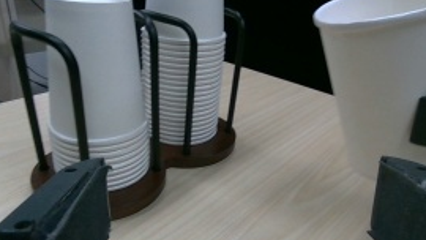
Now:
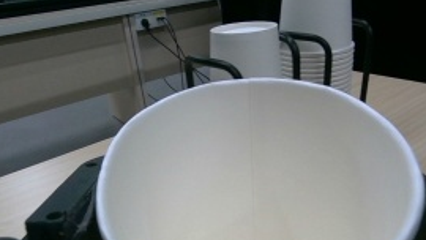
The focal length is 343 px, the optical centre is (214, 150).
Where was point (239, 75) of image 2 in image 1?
[70, 54]
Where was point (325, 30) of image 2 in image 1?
[194, 16]
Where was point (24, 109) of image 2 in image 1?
out of view
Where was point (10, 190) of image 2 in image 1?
out of view
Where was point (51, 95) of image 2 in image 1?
out of view
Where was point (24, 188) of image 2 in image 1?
out of view
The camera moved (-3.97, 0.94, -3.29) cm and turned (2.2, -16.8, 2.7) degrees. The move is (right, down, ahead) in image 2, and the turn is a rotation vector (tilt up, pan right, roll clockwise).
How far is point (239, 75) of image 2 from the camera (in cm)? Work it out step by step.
In image 1: (70, 54)
Lens distortion: small
Corrected for the turn = (70, 54) rotated by (-2.2, 16.8, -2.7) degrees = (175, 79)
Shift in x = 175 − 239 = -64 px
Pixels from centre = 175 − 214 = -39 px
Depth = (focal length × move right − pixels from centre × move ahead) ÷ shift = (343 × (-3.97) − (-39) × (-3.29)) ÷ (-64) = (-1361.71 − 128.31) ÷ (-64) = -1490.02 ÷ (-64) = 23.3 cm
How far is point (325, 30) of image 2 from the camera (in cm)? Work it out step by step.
In image 1: (194, 16)
Lens distortion: small
Corrected for the turn = (194, 16) rotated by (-2.2, 16.8, -2.7) degrees = (289, 27)
Shift in x = 289 − 325 = -36 px
Pixels from centre = 289 − 214 = 75 px
Depth = (focal length × move right − pixels from centre × move ahead) ÷ shift = (343 × (-3.97) − 75 × (-3.29)) ÷ (-36) = (-1361.71 − (-246.75)) ÷ (-36) = -1114.96 ÷ (-36) = 31.0 cm
